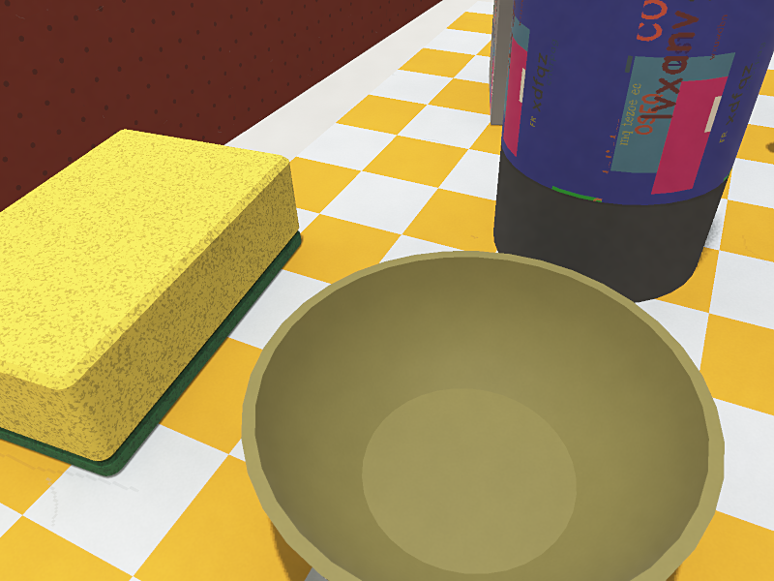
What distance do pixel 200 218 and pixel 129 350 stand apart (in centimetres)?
5.0

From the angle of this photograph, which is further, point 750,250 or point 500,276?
point 750,250

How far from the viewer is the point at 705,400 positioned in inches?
5.59

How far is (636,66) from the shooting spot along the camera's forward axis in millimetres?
167

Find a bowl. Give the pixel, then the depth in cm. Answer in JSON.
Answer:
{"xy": [481, 427], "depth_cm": 17.7}

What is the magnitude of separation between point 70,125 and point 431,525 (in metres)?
0.553

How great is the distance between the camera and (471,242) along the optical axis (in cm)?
24.8

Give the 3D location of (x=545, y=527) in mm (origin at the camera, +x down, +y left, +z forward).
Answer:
(57, -38, 154)

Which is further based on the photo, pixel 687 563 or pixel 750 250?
pixel 750 250

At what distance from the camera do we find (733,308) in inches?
8.47

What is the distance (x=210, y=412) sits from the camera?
190mm

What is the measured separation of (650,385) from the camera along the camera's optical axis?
6.25 inches

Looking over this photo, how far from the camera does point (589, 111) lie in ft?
0.589

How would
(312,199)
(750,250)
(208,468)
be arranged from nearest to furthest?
(208,468)
(750,250)
(312,199)

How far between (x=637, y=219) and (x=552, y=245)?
28 millimetres

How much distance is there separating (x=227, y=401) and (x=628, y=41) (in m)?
0.149

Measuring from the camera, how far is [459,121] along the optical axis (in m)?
0.327

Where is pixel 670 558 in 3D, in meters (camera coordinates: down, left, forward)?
(0.048, -0.051, 0.115)
